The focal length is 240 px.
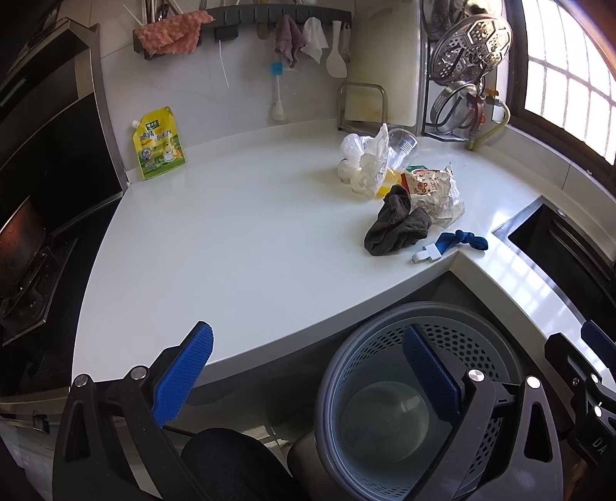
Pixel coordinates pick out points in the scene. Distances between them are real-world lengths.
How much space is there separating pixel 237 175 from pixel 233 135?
0.785ft

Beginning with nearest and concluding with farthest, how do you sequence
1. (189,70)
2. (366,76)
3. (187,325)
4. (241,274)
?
(187,325) < (241,274) < (189,70) < (366,76)

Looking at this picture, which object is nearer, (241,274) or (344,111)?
(241,274)

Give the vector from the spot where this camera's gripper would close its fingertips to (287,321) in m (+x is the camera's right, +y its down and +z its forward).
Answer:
(-0.018, 0.020, 0.067)

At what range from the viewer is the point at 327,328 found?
212mm

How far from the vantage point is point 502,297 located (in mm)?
205

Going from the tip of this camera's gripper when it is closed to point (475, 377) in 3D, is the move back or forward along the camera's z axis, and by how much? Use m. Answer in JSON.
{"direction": "back", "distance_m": 0.069}

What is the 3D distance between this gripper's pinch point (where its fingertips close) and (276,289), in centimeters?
9.8

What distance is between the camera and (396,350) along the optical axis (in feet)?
1.10

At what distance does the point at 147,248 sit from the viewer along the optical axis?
0.923 ft

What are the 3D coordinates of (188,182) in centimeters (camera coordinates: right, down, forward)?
(-25.2, -15.9, 43.6)

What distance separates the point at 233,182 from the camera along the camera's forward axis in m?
0.41

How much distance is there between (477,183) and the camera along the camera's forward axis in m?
0.41

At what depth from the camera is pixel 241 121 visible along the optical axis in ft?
1.85

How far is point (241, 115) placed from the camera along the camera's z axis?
554mm

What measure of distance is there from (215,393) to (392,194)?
0.31m

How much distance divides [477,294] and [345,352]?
18.3 cm

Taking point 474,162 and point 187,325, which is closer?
point 187,325

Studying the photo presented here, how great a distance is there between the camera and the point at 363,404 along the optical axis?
398 millimetres

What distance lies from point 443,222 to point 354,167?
16.8 cm

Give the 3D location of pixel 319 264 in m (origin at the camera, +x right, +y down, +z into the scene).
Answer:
(0.012, 0.007, 0.246)

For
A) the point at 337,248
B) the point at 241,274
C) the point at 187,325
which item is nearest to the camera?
the point at 187,325

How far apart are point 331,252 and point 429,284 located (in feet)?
0.50

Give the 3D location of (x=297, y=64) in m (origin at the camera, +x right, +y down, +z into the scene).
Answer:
(-0.031, -0.547, 0.504)

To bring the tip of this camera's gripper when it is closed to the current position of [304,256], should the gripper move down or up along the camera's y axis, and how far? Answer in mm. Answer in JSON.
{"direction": "up", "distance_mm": 36}

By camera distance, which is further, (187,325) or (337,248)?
(337,248)

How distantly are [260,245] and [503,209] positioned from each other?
1.458 ft
